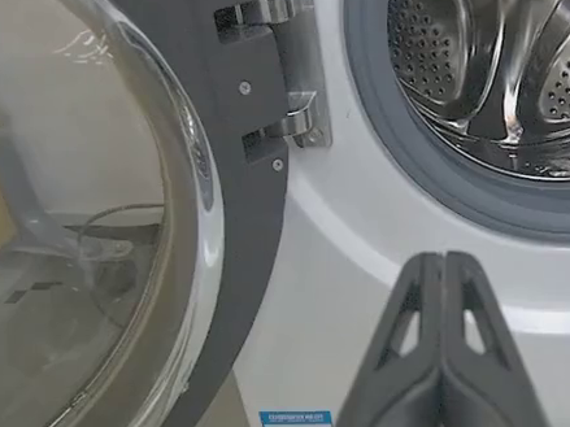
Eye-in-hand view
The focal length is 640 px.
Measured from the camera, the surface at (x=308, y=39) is 17.2 inches away.
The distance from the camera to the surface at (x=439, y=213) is 19.1 inches.
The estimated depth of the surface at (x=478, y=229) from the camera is 19.1 inches.
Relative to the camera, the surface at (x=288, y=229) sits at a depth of 19.7 inches.
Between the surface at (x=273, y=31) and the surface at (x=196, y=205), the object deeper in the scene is the surface at (x=273, y=31).
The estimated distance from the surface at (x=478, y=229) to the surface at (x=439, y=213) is 1.3 inches.
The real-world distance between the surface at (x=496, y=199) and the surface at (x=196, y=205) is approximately 10.1 inches.
